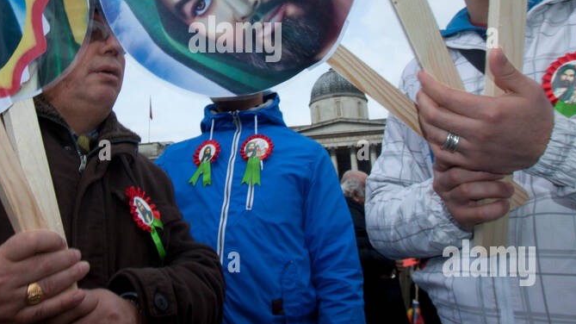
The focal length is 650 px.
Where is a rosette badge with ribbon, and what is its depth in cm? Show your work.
Location: (146, 216)
Edges: (131, 186), (164, 260)
Span in the image = √((164 - 131)² + (260 - 186)²) = 81 px
Physical span ≈ 13.5 cm
Distance = focal length × physical span / span in the image = 650 × 13.5 / 81 = 108.3 cm
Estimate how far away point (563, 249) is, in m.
0.909
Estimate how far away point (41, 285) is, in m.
0.789
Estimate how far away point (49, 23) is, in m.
0.938
